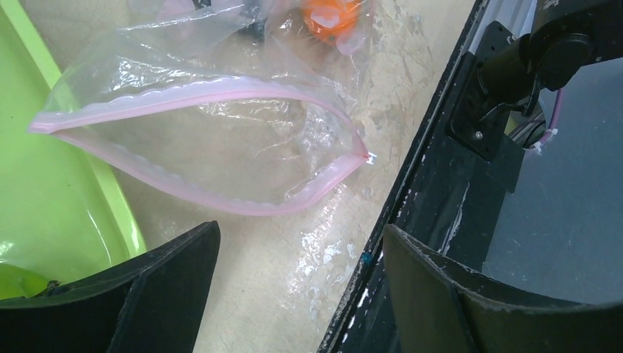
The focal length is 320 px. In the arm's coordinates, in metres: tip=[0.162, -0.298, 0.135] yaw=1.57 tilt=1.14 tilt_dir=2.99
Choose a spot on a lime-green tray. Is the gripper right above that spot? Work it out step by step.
Lime-green tray: at (70, 234)
Spot straight below the gripper: (257, 247)
Gap right in the picture ≈ -0.132 m
Gap up in the picture ≈ 0.004 m
Picture right, in the arm's axes = (cos(yaw), sin(yaw)) = (cos(1.57), sin(1.57)) = (0.001, 1.000)
Picture up, in the arm's axes = (-sin(yaw), cos(yaw)) = (-1.000, 0.001)
Move = gap right · picture right + gap up · picture up = -0.132 · (0.001, 1.000) + 0.004 · (-1.000, 0.001) = (-0.004, -0.132) m
Goal = tip + move = (0.162, -0.298) + (-0.004, -0.132) = (0.158, -0.430) m
Length of the move = √((-0.004)² + (-0.132)²) = 0.132 m
Lined up (within 0.02 m)? 0.132 ≥ 0.02, so no
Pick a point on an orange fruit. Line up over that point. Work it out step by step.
Orange fruit: at (330, 15)
Spot straight below the gripper: (257, 247)
Gap right in the picture ≈ 0.046 m
Gap up in the picture ≈ 0.204 m
Picture right, in the arm's axes = (cos(yaw), sin(yaw)) = (cos(1.57), sin(1.57)) = (0.001, 1.000)
Picture up, in the arm's axes = (-sin(yaw), cos(yaw)) = (-1.000, 0.001)
Move = gap right · picture right + gap up · picture up = 0.046 · (0.001, 1.000) + 0.204 · (-1.000, 0.001) = (-0.204, 0.046) m
Goal = tip + move = (0.162, -0.298) + (-0.204, 0.046) = (-0.042, -0.252) m
Length of the move = √((-0.204)² + 0.046²) = 0.209 m
Lined up to begin with (within 0.02 m)? 0.209 ≥ 0.02, so no
